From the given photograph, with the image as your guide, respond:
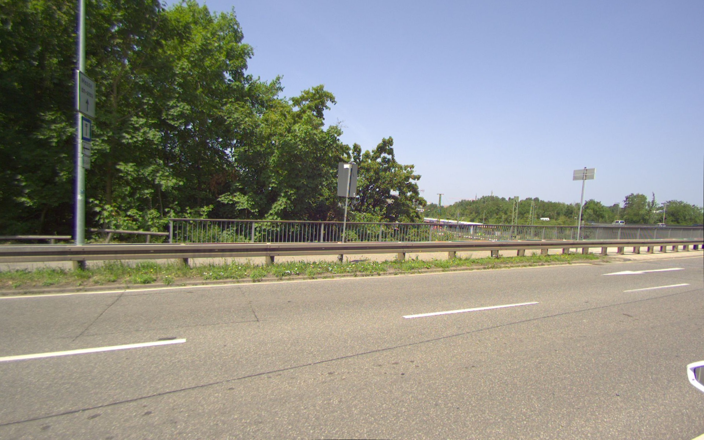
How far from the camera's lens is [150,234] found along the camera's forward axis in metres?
11.4

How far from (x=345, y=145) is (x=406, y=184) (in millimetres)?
4443

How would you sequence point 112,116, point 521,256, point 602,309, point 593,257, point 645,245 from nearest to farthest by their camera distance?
point 602,309 < point 112,116 < point 521,256 < point 593,257 < point 645,245

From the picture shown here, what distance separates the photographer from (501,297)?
6.98 meters

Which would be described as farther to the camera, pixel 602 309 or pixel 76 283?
pixel 76 283

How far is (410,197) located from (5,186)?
1677cm

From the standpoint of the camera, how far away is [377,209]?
1614 centimetres

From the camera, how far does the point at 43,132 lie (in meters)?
9.93

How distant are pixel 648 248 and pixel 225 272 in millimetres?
20019

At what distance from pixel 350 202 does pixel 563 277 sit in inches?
426

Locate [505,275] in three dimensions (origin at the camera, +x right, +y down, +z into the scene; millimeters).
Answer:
(4004, 1354, 9579)

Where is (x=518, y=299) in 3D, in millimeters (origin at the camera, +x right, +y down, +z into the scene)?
(3092, 1387, 6811)

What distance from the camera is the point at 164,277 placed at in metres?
7.60

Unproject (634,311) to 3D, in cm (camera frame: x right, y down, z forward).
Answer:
(481, 147, 621)

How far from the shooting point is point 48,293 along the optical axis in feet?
21.2

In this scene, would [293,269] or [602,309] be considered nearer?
[602,309]

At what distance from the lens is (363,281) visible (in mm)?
8138

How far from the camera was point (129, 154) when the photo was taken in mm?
11840

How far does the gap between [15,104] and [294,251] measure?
10410mm

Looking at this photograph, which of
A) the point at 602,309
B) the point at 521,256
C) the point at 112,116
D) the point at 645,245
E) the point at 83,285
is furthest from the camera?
the point at 645,245

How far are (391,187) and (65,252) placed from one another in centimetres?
1201

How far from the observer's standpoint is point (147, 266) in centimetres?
792
